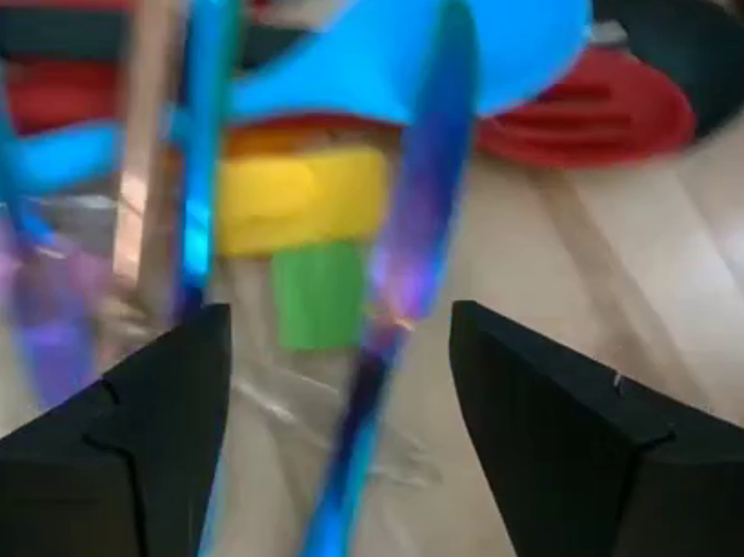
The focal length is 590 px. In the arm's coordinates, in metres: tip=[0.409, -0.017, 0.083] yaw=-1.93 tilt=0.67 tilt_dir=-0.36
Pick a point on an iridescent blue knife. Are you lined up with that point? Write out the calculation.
Iridescent blue knife: pixel (397, 281)
Spot straight below the gripper: (331, 376)
Error right in the image ≈ 0.020 m
Error up in the image ≈ 0.028 m
Image right, in the arm's axes = (cos(yaw), sin(yaw)) = (cos(-1.93), sin(-1.93)) = (-0.352, -0.936)
Image up, in the arm's axes = (-sin(yaw), cos(yaw)) = (0.936, -0.352)
Move = error right · image right + error up · image up = 0.020 · (-0.352, -0.936) + 0.028 · (0.936, -0.352) = (0.019, -0.029) m
Goal = tip + move = (0.409, -0.017) + (0.019, -0.029) = (0.428, -0.046) m
Distance to move = √(0.019² + (-0.029)²) = 0.035 m
Lined up (within 0.02 m)? 0.035 ≥ 0.02, so no
